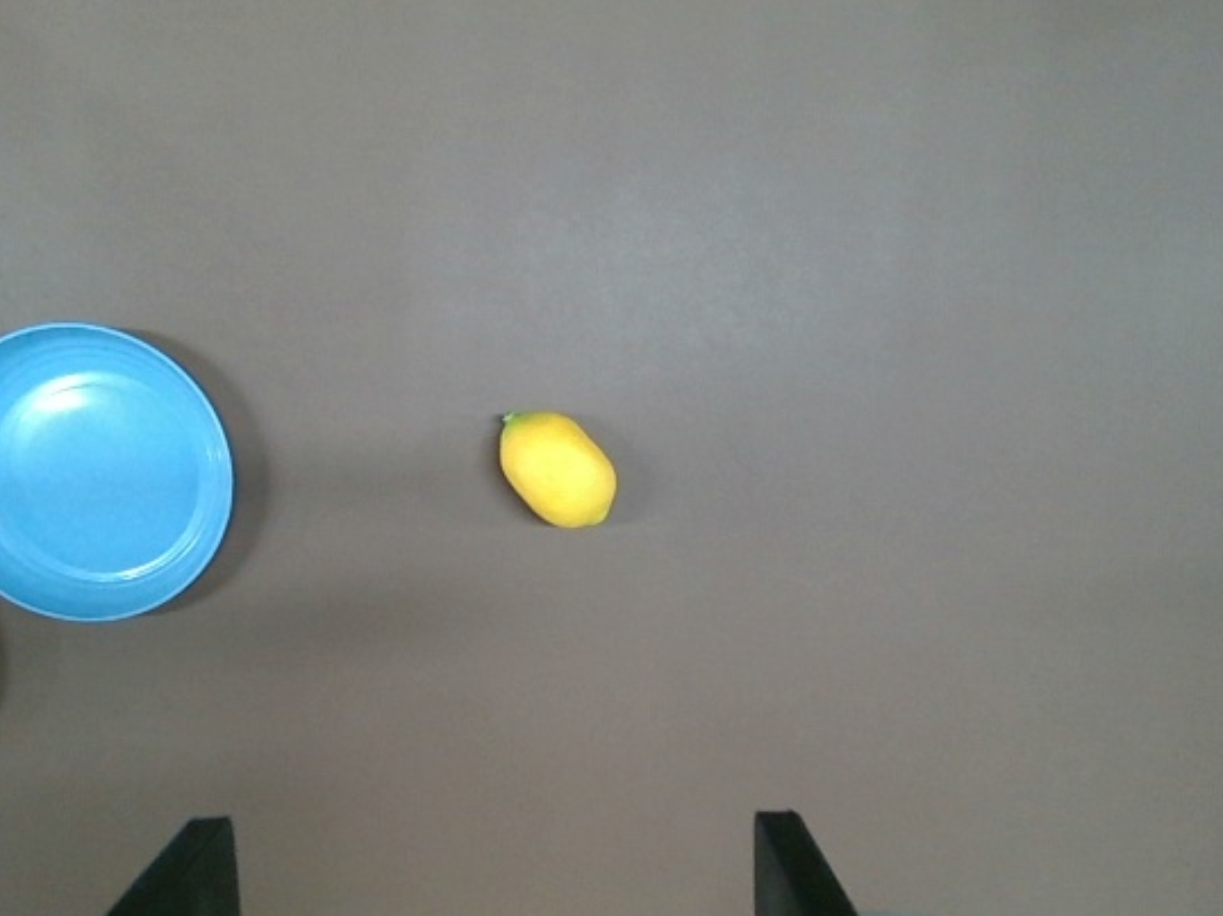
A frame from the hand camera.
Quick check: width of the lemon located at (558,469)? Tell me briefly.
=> Probably around 7.2cm.
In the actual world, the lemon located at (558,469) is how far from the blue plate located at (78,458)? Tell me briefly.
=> approx 32.8cm
